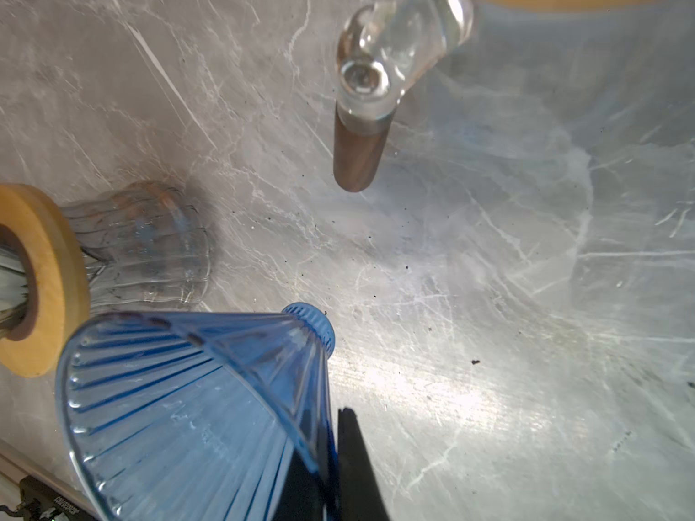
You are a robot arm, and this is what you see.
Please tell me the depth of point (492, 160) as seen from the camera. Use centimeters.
17 centimeters.

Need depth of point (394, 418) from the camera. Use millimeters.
208 millimeters.

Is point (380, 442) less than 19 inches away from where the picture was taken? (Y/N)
Y.

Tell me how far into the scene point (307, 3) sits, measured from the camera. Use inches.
7 inches.

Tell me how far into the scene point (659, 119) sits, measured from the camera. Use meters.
0.14 meters.

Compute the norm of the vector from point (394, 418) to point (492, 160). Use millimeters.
161 millimeters.

